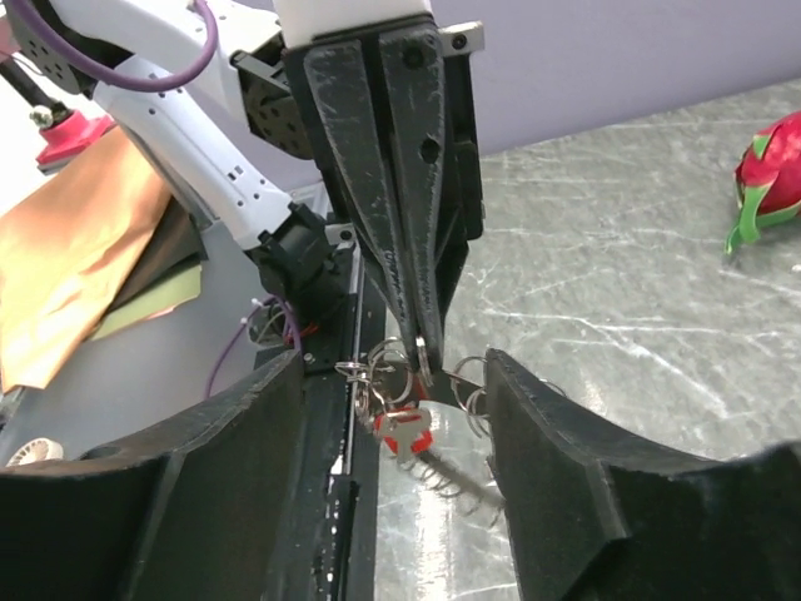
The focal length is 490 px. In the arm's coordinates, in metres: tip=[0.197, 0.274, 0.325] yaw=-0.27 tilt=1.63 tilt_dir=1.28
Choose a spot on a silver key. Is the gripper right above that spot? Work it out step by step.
Silver key: at (404, 426)
Going straight down, the gripper lands at: (514, 597)
Gap right in the image ≈ -0.012 m
Gap up in the image ≈ 0.008 m
Image right, in the arm's axes = (cos(yaw), sin(yaw)) = (cos(-0.27), sin(-0.27)) = (0.964, -0.267)
Image up, in the arm's axes = (-sin(yaw), cos(yaw)) = (0.267, 0.964)
Move = gap right × image right + gap up × image up = -0.012 × (0.964, -0.267) + 0.008 × (0.267, 0.964) = (-0.009, 0.011) m
Goal = tip + move = (0.197, 0.274) + (-0.009, 0.011) = (0.188, 0.285) m
Distance to move = √((-0.009)² + 0.011²) = 0.014 m
Lined up (within 0.02 m)? 0.014 < 0.02, so yes
